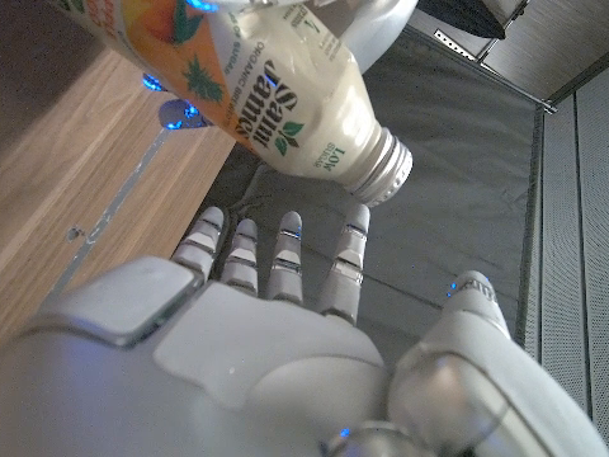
Operator: how about the point at (406,347), is it farther than 0.3m from the camera
Write 1 for yes and 0 for no.
Robot: 1
Operator: What is the distance between the point at (581,37) and the point at (544,319), measured point to point (m)? No need to be exact. Tell me briefly.
Robot: I get 1.49m.
Operator: Estimate depth: the point at (544,319). Answer in m. No need to be exact. Tell me briefly.
Robot: Roughly 1.34m.
Operator: depth from camera for the point at (42,104)
Answer in m. No need to be exact. Tell me briefly.
Robot: Around 0.19m.
Operator: ok so the point at (470,178) and the point at (598,169), which one is further away from the camera in this shot
Tell me briefly.
Robot: The point at (598,169).
Operator: how far between the point at (406,347) and the point at (470,178)
Answer in m. No need to be exact. Tell me briefly.
Robot: Roughly 0.49m in a straight line.
Operator: Camera distance of the point at (517,149) (m)? No need to be exact. Tell me briefly.
Robot: 0.89m from the camera.
Operator: Quick check: how far is the point at (517,149) from the point at (598,169) (m)? No need to be exact. Tell me briefly.
Robot: About 1.05m apart.
